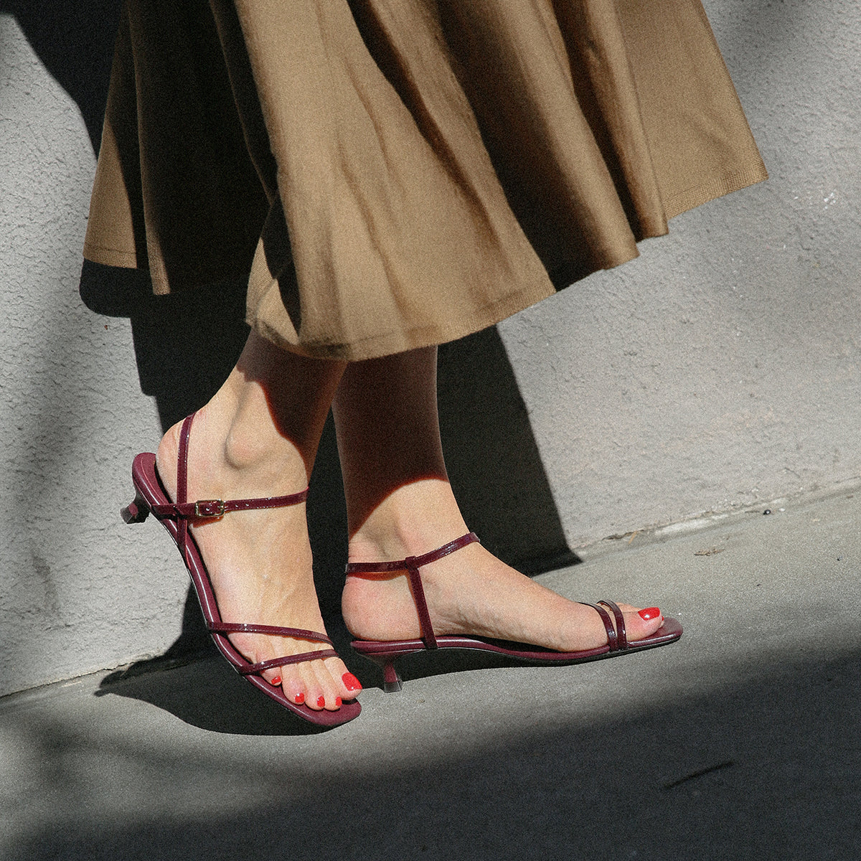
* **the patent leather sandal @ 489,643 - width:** 89mm
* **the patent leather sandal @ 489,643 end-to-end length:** 252mm
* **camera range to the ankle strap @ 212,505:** 918mm
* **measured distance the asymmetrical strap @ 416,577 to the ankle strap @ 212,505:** 160mm
